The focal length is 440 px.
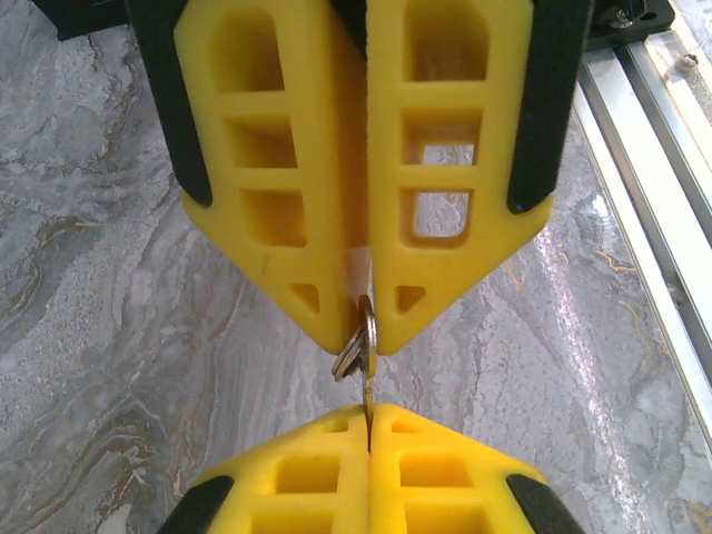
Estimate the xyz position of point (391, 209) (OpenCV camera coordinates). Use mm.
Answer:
(4, -8, 63)

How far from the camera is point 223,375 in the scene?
9.61 inches

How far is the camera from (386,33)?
53 mm

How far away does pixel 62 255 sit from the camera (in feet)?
0.955

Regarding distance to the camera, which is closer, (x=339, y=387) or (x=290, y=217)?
(x=290, y=217)

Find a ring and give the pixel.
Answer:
(362,343)

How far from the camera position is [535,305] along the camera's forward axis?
0.233 metres

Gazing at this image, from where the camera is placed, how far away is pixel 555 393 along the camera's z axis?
0.216 metres

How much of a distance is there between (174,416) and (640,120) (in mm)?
326

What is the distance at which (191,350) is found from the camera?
0.252 metres

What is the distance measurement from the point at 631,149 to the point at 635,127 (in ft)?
0.056

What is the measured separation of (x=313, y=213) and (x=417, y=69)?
2.6cm

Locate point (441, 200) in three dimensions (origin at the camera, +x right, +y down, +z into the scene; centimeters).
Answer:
(4.8, -4.1, 26.5)

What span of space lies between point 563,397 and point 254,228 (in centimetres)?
19.8

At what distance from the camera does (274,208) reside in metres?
0.074

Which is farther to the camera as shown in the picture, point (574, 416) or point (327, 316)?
point (574, 416)

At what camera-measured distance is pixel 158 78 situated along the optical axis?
6.3 cm
